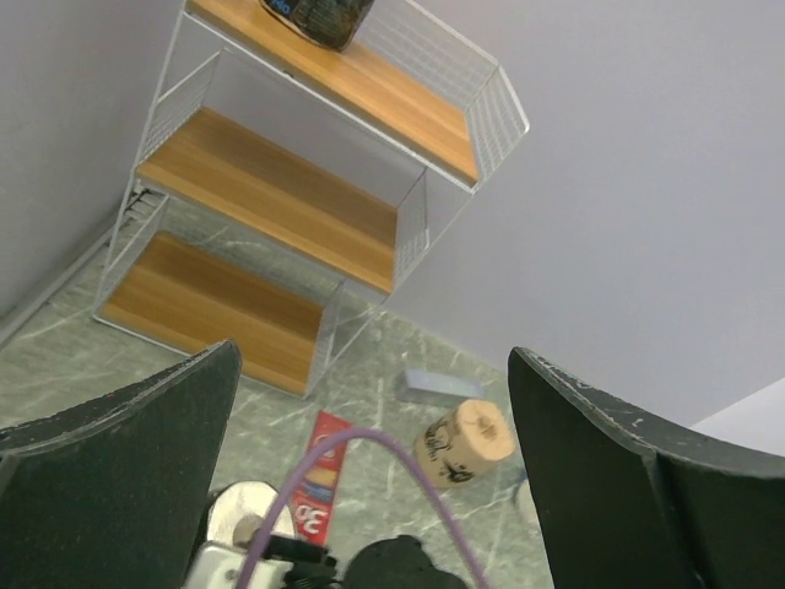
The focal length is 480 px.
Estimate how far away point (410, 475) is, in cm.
72.0
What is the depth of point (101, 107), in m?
0.533
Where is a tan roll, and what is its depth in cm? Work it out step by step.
Location: (470, 441)
Opposite edges: (426, 472), (503, 417)
Size in the image = sqrt((503 - 426)^2 + (472 - 417)^2) = 95 px
True size: about 14.3 cm
Distance = focal length * true size / size in the image = 480 * 14.3 / 95 = 72.3 cm
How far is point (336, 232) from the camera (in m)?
0.573
